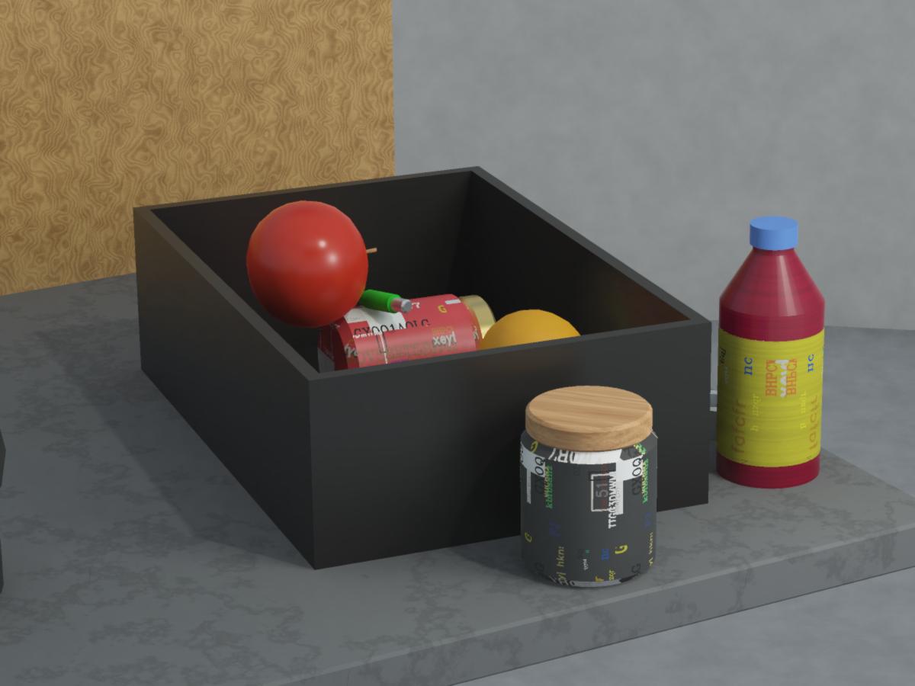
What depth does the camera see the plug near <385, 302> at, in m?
Close to 1.88 meters.
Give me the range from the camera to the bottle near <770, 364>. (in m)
About 1.77 meters.
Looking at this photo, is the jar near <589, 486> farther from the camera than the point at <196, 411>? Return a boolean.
False
